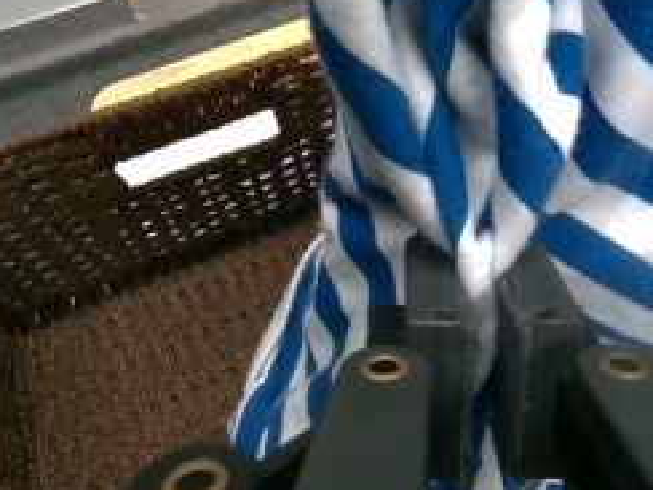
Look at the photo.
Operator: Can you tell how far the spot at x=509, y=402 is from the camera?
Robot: ~8.1 cm
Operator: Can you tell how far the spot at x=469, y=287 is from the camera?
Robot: ~9.0 cm
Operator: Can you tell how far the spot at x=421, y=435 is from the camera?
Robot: ~6.0 cm
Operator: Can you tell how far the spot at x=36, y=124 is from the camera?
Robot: ~130.7 cm
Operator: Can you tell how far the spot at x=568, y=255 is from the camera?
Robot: ~10.7 cm
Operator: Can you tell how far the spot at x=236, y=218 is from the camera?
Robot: ~34.5 cm
